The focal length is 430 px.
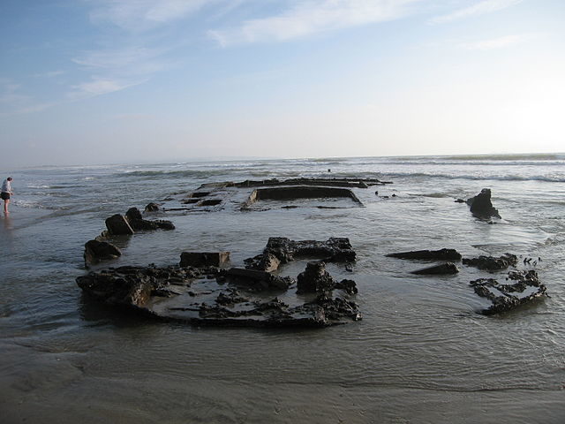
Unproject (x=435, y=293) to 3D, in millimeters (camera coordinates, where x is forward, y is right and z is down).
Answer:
(4785, 1708, 910)

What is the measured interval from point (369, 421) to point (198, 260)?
12.9 feet

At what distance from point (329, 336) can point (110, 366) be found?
1.77 metres

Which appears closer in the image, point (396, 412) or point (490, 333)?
point (396, 412)

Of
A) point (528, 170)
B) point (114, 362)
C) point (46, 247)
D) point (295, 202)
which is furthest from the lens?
point (528, 170)

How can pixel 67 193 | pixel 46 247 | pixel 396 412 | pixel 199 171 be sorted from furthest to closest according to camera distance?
pixel 199 171 → pixel 67 193 → pixel 46 247 → pixel 396 412

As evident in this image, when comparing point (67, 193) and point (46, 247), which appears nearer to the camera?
point (46, 247)

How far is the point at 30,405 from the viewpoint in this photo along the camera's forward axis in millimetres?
2727

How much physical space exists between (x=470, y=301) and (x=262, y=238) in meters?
4.38

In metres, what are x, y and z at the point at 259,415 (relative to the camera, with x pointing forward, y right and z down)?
(2.59, -0.14, 1.23)

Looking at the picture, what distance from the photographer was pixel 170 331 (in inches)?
153

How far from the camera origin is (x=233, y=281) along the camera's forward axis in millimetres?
5184

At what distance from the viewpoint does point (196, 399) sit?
9.11 ft

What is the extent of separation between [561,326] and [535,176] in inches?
1017

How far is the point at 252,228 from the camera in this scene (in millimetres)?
9414

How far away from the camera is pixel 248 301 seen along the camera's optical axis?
14.7 ft

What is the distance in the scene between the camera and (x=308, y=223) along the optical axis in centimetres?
1010

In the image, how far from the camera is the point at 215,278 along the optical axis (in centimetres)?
536

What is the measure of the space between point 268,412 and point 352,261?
3815mm

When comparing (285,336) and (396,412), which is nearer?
(396,412)

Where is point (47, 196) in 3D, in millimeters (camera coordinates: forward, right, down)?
(20844, -11425, -750)

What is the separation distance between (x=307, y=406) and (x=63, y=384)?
1.71 m

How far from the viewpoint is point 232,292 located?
4.73 meters
